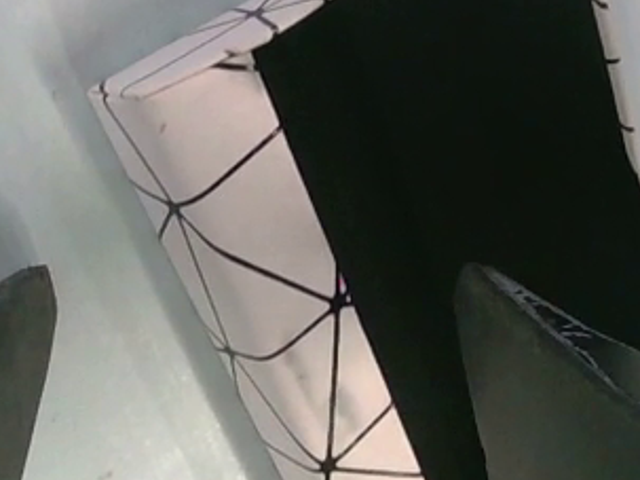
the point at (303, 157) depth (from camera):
14.2 centimetres
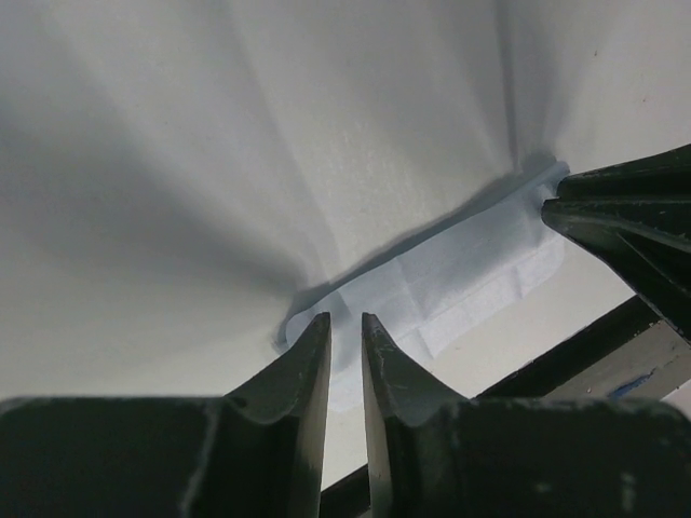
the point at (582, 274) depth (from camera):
22.7 centimetres
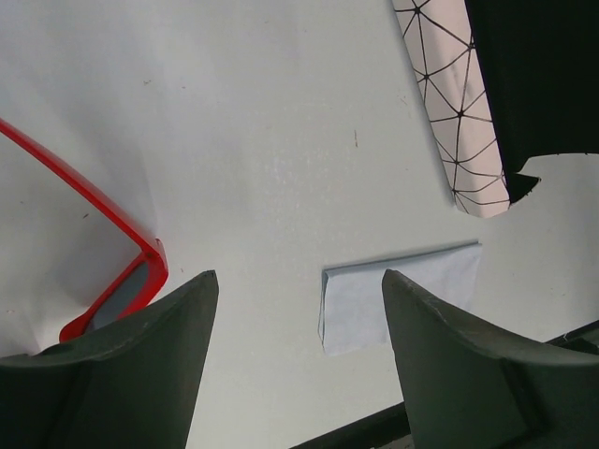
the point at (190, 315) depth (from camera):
11.4 centimetres
